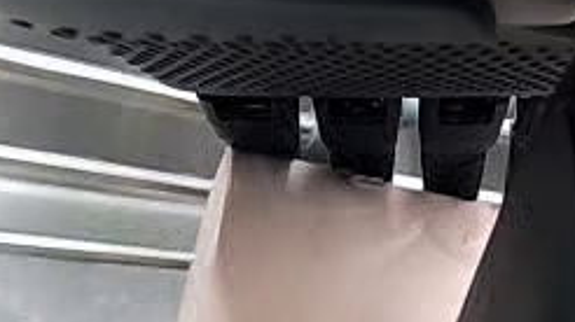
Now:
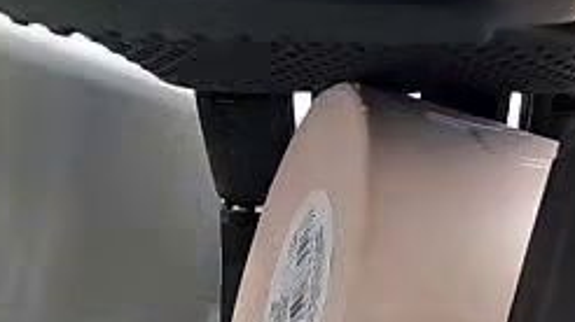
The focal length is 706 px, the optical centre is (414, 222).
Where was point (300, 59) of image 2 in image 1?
on the gripper
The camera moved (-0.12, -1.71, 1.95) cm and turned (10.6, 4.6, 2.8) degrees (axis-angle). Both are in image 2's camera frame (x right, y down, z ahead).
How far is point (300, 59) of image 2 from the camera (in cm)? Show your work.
In image 1: it moves with the camera, so can't triangulate
Estimated depth ≈ 9.7 cm
